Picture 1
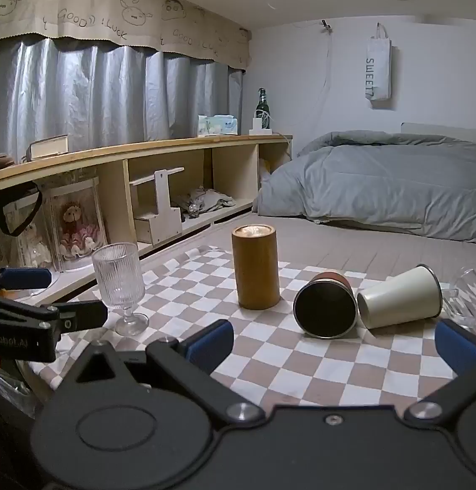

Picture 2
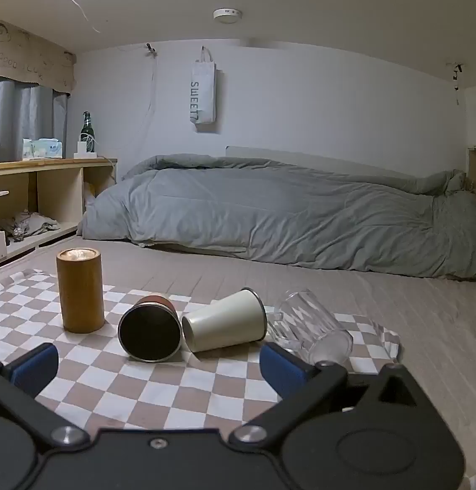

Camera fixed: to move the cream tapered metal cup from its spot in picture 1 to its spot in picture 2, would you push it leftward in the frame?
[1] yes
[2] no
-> 1
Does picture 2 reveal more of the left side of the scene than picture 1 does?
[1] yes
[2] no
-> 2
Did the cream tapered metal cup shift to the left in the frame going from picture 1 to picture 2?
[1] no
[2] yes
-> 2
